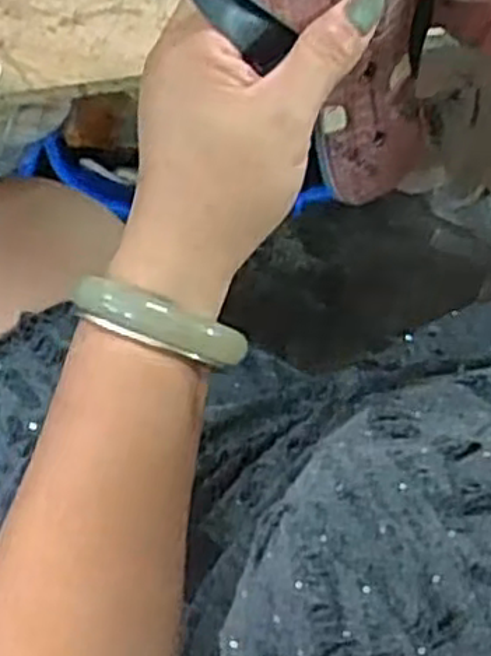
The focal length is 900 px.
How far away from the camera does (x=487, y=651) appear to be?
208 mm

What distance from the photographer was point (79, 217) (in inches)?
26.07

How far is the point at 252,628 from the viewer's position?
0.266 meters

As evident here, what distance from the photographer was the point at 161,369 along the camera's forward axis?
32.5 centimetres

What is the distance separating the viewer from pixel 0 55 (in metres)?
0.491

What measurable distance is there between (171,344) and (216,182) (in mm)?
60

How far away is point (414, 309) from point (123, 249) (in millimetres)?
923

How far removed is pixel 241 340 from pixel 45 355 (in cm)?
26.1

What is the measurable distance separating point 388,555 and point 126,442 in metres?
0.114

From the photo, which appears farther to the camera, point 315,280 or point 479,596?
point 315,280

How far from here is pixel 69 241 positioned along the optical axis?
0.639m

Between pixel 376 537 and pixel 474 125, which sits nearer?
pixel 376 537

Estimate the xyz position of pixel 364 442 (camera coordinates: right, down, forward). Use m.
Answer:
(0.041, 0.039, 0.315)

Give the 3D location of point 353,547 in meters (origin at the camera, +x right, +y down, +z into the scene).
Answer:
(0.030, 0.060, 0.254)

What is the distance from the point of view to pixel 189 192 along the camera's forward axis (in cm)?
31.5

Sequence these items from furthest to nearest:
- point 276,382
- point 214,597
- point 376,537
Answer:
point 276,382
point 214,597
point 376,537

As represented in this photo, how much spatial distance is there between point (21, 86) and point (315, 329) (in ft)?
2.427

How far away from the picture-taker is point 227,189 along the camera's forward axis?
0.318 m

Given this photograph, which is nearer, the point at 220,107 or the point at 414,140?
the point at 220,107

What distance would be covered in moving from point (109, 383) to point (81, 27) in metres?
0.261

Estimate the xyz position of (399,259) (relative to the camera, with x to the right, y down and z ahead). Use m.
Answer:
(0.207, -0.093, 1.215)

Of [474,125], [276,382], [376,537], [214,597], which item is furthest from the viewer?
[474,125]

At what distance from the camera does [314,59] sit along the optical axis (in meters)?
0.321
